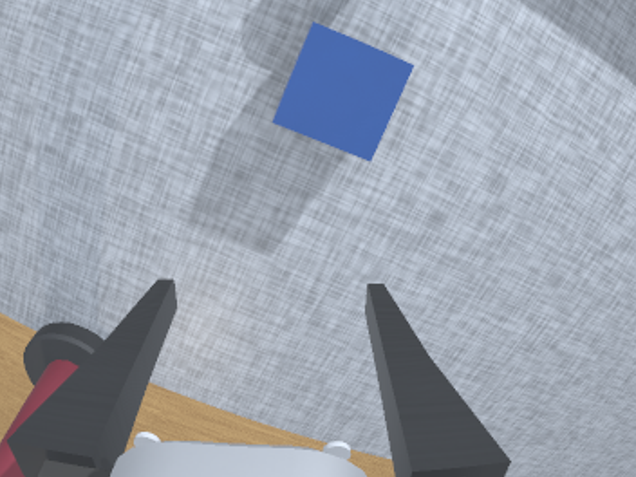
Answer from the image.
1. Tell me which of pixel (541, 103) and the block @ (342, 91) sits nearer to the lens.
block @ (342, 91)
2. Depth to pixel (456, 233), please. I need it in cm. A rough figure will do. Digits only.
34
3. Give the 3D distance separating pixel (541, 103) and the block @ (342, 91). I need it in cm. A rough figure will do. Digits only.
15
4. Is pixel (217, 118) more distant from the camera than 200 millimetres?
Yes.
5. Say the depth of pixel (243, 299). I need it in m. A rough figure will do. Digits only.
0.36
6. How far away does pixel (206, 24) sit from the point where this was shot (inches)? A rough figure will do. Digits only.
11
